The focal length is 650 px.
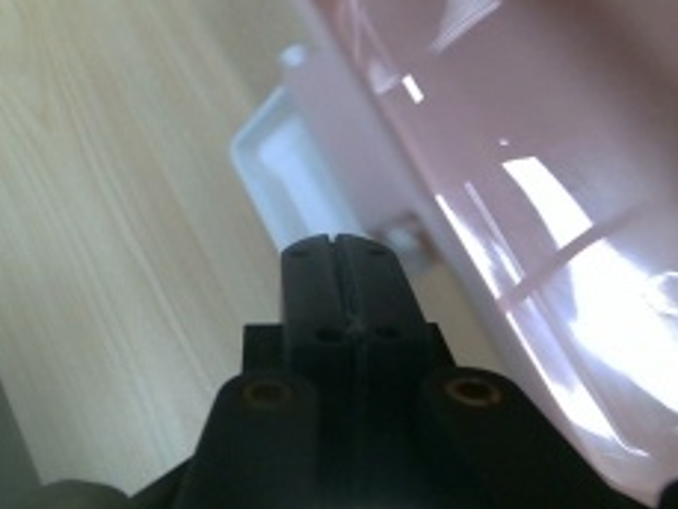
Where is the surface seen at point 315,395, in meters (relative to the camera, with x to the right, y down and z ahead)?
(-0.003, 0.016, 0.074)

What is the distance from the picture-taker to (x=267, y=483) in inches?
2.37

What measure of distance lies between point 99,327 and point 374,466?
0.20m

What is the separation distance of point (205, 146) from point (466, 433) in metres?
0.20

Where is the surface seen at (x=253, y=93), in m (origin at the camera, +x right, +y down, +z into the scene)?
(-0.034, -0.063, 0.248)

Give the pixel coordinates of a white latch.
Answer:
(294, 155)

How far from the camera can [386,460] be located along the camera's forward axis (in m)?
0.09

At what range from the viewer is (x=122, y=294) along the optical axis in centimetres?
25.1

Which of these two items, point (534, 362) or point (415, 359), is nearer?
point (415, 359)

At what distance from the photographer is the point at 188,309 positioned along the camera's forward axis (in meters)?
0.24

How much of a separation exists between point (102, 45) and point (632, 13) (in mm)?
202

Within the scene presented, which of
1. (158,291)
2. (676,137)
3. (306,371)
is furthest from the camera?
(158,291)

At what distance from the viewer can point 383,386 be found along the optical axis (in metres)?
0.09

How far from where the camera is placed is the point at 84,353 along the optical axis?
0.25m

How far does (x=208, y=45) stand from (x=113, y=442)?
16.2 centimetres

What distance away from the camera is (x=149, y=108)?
0.844 ft

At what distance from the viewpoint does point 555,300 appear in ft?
0.70

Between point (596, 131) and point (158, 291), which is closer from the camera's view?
point (596, 131)
